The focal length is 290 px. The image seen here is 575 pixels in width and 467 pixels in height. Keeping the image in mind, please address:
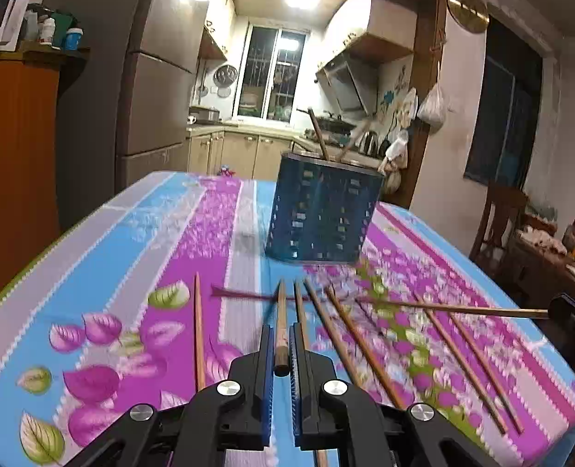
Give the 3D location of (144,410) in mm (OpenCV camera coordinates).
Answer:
(-40, 48, 60)

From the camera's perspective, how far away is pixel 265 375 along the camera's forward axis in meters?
0.084

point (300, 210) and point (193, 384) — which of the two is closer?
point (193, 384)

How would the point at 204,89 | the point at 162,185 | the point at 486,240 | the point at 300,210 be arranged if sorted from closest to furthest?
the point at 300,210, the point at 162,185, the point at 486,240, the point at 204,89

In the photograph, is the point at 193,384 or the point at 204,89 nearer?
the point at 193,384

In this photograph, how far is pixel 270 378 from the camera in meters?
0.084

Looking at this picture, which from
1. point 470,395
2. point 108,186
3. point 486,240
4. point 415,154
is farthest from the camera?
point 486,240

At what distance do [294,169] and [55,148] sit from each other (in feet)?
3.193

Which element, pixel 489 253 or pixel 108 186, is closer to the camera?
pixel 108 186

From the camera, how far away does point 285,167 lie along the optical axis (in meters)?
0.351

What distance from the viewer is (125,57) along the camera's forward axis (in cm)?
67.5

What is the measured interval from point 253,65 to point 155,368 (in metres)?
3.891

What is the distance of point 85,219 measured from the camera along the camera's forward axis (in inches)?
15.61

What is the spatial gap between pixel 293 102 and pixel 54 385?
12.803ft

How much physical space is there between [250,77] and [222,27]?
105.2cm

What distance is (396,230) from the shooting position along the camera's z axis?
2.087ft

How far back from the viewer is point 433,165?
1.559 metres

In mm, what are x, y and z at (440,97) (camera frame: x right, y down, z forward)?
(894, -818, 1362)

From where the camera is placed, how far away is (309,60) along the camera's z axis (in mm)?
3260

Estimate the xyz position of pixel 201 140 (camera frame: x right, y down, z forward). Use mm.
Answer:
(-628, -695, 1961)

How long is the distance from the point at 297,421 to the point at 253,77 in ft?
12.941

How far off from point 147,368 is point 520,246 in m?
1.325

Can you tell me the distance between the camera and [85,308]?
0.223 m
